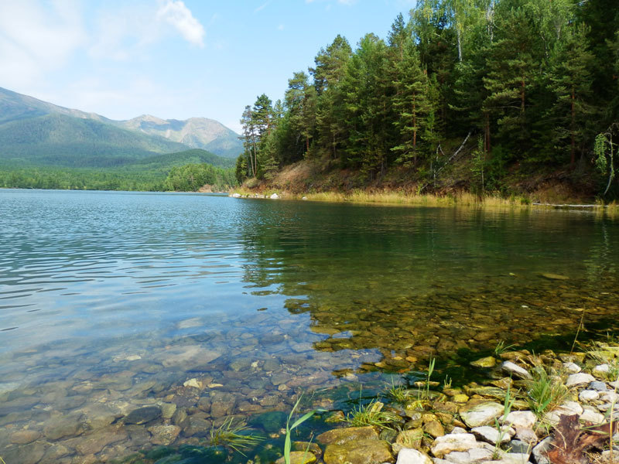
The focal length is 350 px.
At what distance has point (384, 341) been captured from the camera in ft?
15.4

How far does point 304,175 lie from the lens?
63.6 m

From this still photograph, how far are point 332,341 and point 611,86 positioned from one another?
34106 mm

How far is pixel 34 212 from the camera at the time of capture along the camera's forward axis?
86.9ft

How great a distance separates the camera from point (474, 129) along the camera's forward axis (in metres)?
40.0

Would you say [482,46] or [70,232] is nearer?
[70,232]

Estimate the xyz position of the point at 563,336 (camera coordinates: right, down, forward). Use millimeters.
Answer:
(3469, 1420, 4824)

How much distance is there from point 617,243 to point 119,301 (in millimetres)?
15310

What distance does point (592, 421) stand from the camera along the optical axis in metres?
2.66

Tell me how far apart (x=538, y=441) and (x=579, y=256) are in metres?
9.98

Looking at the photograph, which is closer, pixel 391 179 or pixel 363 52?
pixel 391 179

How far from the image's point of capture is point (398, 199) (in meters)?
40.5

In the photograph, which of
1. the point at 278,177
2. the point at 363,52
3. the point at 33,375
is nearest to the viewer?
the point at 33,375

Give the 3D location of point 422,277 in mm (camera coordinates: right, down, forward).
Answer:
(2603, 1046, 8172)

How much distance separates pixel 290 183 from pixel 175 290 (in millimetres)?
58479

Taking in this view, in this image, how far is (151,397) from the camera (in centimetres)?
336

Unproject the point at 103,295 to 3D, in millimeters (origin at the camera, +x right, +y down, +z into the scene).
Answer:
(-3931, 1202, 6738)

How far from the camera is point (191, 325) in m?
5.24

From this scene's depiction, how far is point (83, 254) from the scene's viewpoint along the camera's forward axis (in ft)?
35.7

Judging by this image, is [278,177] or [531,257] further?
[278,177]

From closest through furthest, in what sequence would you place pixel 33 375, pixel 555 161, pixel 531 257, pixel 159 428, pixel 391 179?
pixel 159 428 < pixel 33 375 < pixel 531 257 < pixel 555 161 < pixel 391 179

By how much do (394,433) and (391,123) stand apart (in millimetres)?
45526

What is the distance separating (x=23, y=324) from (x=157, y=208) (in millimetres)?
33758
